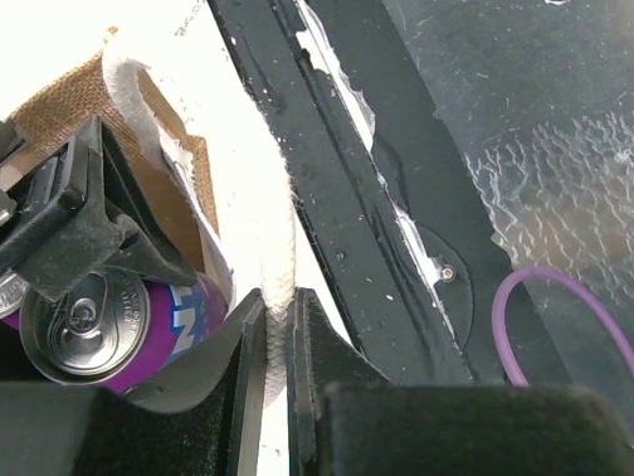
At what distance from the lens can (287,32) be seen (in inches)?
14.94

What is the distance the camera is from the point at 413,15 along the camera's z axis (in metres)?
0.385

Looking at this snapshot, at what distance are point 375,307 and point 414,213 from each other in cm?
7.3

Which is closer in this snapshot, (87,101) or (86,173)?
(86,173)

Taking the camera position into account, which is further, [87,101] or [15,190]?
[87,101]

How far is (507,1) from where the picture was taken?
0.391 metres

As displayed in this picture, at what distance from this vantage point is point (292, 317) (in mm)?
118

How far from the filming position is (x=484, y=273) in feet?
1.158

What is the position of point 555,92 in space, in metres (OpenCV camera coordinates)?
(0.182, -0.111, 0.380)

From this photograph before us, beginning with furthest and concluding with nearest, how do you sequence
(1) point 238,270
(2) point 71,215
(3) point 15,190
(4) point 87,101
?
1. (1) point 238,270
2. (4) point 87,101
3. (3) point 15,190
4. (2) point 71,215

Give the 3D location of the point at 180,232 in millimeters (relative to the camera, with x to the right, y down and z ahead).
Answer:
(-92, -4, 328)

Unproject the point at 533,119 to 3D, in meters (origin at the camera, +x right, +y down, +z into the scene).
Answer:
(0.164, -0.090, 0.376)

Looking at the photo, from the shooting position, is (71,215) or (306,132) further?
(306,132)

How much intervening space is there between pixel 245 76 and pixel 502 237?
0.224 meters

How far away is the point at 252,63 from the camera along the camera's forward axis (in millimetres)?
374

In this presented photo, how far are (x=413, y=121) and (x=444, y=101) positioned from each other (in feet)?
0.098

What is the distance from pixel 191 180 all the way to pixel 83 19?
160 millimetres

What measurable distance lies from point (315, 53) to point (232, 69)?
65 millimetres

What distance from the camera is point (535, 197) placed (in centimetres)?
36.5

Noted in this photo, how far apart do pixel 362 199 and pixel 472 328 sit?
0.389 ft

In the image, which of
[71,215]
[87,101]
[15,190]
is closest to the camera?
[71,215]

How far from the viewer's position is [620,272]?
0.359 metres

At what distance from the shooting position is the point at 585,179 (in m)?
0.369
